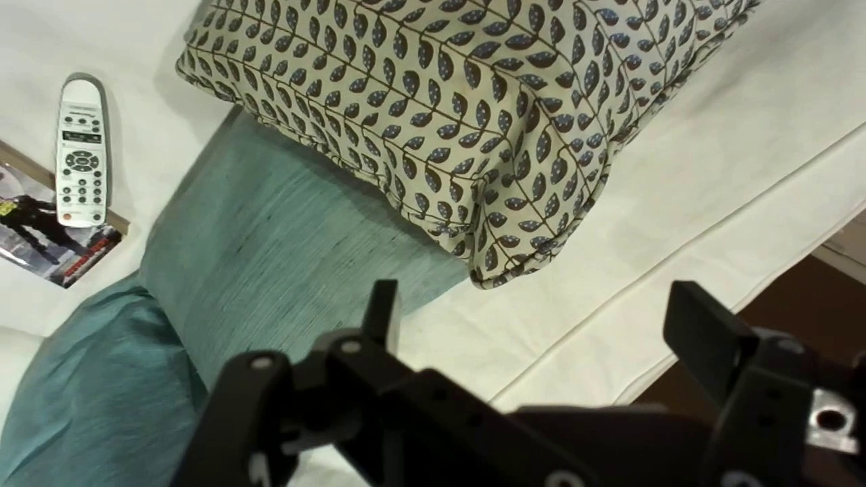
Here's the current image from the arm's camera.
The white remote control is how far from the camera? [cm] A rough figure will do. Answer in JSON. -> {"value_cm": 54}
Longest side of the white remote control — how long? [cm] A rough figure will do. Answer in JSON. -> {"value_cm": 17}
